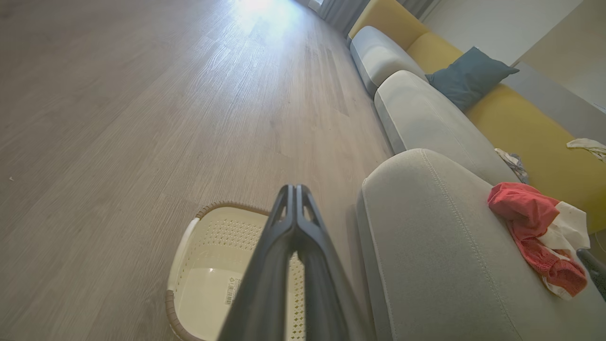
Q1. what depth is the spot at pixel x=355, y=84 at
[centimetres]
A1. 193.3

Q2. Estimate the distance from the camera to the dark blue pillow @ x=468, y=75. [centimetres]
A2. 162.4

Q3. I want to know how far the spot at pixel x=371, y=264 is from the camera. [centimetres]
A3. 62.1

